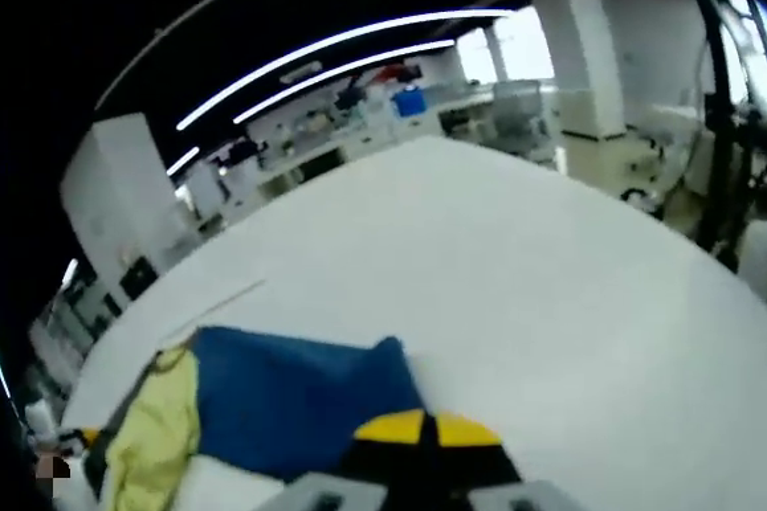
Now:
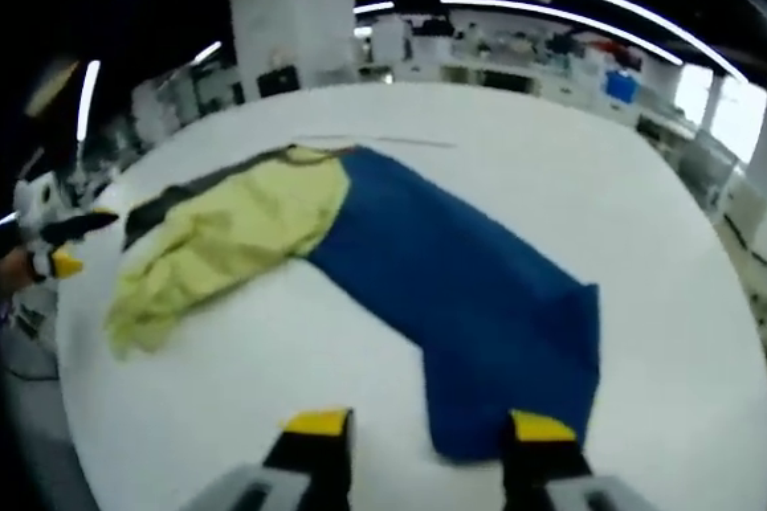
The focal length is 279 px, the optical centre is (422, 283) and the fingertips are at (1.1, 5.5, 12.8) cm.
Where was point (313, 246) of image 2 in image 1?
[197, 440]
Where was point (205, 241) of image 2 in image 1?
[136, 471]
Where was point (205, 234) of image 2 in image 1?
[134, 466]
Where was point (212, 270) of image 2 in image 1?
[149, 492]
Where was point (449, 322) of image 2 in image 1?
[302, 448]
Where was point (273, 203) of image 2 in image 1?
[159, 416]
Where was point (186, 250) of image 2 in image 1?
[128, 485]
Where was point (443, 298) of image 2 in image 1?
[290, 432]
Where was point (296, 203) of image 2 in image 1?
[171, 409]
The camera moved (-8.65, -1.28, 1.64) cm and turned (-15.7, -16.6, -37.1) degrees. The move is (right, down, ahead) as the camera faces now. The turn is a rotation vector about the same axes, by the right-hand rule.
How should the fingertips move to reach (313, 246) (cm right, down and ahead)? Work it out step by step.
Same point in image 1: (197, 440)
Lens distortion: too large to triangulate
Depth ≈ 20.3 cm
Right of the camera ≈ -8.5 cm
Down from the camera ≈ -2.8 cm
From the fingertips = (right, down, depth) - fingertips = (-8.5, -2.8, 20.3) - (1.1, 5.5, 12.8) = (-9.6, -8.3, 7.5) cm
Between the fingers? no
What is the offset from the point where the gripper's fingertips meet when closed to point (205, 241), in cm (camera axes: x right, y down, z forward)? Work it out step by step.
Same point in image 1: (136, 471)
Lens distortion: too large to triangulate
Depth ≈ 17.8 cm
Right of the camera ≈ -18.0 cm
Down from the camera ≈ -3.5 cm
From the fingertips = (right, down, depth) - fingertips = (-18.0, -3.5, 17.8) - (1.1, 5.5, 12.8) = (-19.1, -9.0, 5.0) cm
Between the fingers? no
